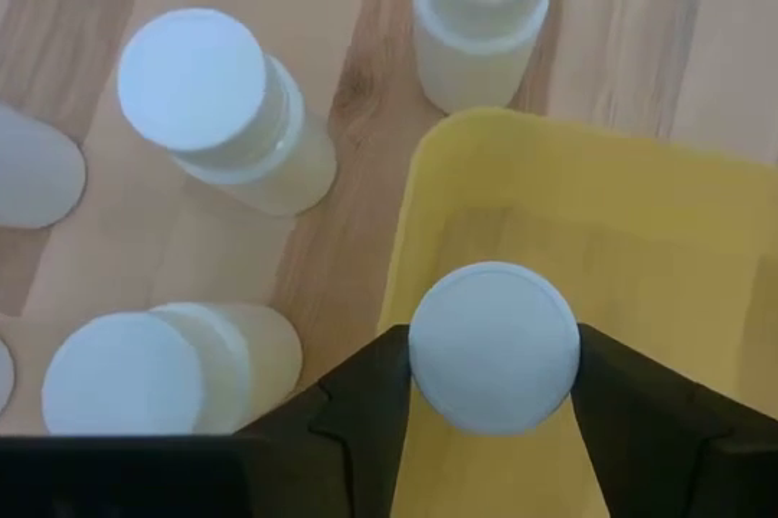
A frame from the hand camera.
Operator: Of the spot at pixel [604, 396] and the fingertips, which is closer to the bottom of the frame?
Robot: The spot at pixel [604, 396].
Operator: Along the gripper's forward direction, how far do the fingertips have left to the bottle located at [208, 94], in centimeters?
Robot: Approximately 1.9 cm.
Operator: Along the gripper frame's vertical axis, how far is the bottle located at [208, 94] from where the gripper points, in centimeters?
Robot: 5.4 cm up.
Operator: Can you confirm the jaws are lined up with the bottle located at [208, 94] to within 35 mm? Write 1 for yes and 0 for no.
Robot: 0
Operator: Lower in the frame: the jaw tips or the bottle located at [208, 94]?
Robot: The jaw tips.
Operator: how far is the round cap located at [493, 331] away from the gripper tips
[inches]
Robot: roughly 0.5 in
